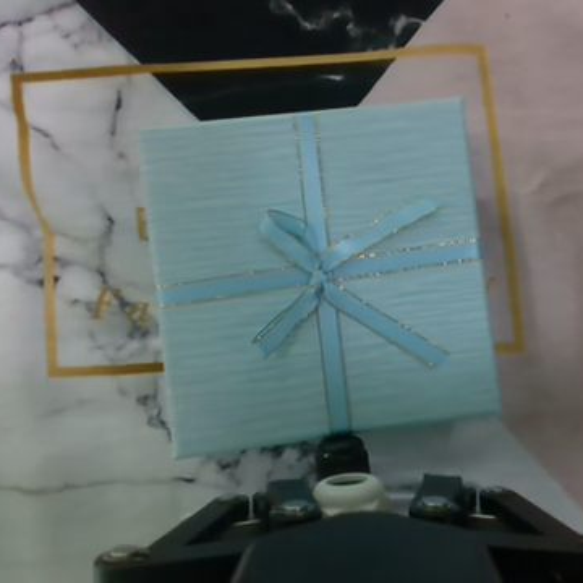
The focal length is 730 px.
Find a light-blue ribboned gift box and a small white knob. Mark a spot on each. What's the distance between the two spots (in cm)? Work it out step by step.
Light-blue ribboned gift box: at (313, 211), depth ≈ 33.7 cm
Small white knob: at (348, 493), depth ≈ 24.1 cm
Offset in the image plane ≈ 10.4 cm
Depth offset = 33.7 − 24.1 = 9.6 cm
Total distance = √(offset in the image plane² + depth offset²) = √(10.4² + 9.6²) = 14.2 cm
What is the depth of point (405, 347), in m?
0.34
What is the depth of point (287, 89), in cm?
40.7
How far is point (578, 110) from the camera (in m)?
0.42
